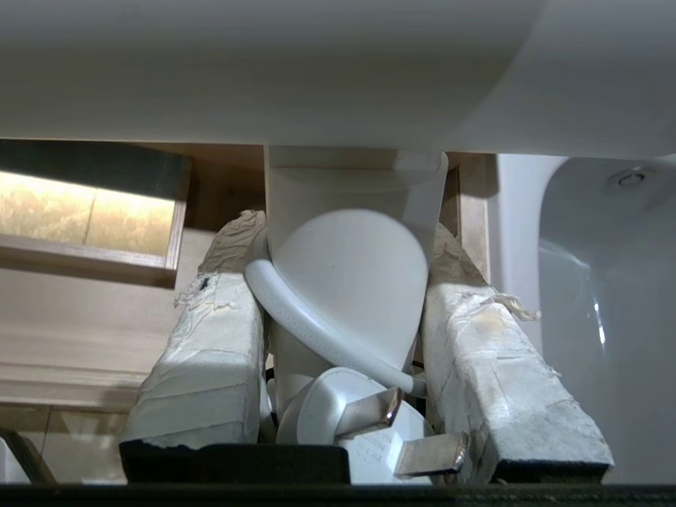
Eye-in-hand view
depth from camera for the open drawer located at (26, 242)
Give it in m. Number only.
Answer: 0.601
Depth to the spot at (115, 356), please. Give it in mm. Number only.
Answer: 708
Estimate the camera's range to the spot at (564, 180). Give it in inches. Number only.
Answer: 34.7
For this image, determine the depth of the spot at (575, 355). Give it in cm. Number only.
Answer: 106.6
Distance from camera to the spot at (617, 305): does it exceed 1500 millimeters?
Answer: no
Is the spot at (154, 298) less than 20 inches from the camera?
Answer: no
